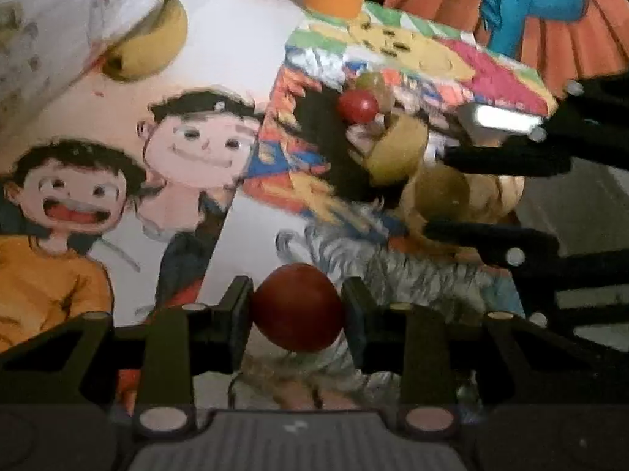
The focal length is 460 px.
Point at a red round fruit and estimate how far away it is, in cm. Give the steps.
Position in the image: (297, 307)
Opposite edges: (267, 277), (332, 343)
Size in pixels = √((332 − 267)² + (343 − 277)²) = 93 px
Physical size ≈ 3.1 cm
Depth = focal length × physical size ÷ size in pixels = 460 × 3.1 ÷ 93 = 15.3 cm
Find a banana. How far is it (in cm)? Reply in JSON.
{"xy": [154, 44], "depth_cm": 33.3}
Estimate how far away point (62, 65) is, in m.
0.233
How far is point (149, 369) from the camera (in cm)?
7.1
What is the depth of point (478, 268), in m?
0.251
